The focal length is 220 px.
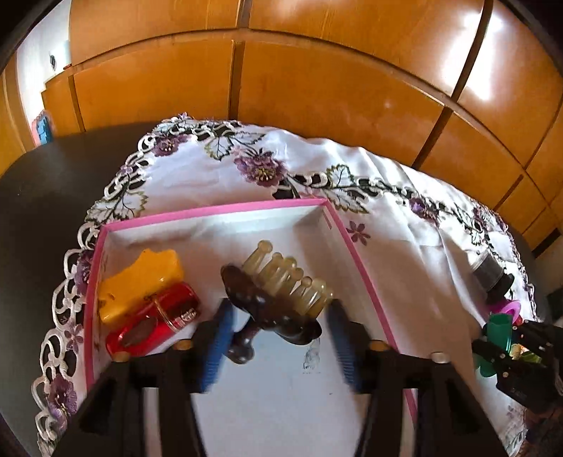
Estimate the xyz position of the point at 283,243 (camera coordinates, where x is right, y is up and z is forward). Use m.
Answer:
(0.002, -0.012, 0.171)

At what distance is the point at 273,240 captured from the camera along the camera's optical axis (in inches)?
6.75

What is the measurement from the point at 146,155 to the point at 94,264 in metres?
0.17

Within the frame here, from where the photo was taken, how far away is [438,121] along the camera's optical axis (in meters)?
0.29

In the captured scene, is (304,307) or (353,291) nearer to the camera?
(304,307)

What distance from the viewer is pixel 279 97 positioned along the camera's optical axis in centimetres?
30.8

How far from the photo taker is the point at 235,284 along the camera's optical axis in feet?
0.31

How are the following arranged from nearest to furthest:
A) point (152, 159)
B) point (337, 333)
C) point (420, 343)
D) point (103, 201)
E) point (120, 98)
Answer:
point (337, 333) → point (420, 343) → point (103, 201) → point (152, 159) → point (120, 98)

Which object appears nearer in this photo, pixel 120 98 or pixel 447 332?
pixel 447 332

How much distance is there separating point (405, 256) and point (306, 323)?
0.16m

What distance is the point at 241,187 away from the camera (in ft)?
0.68

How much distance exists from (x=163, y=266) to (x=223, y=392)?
0.09 metres

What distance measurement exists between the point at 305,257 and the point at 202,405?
12.9 centimetres

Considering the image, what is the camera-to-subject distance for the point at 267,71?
272 mm

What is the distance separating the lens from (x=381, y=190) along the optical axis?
0.25 meters

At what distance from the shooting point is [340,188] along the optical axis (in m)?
0.24

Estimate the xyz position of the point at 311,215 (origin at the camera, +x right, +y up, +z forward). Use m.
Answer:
(0.024, 0.010, 0.176)
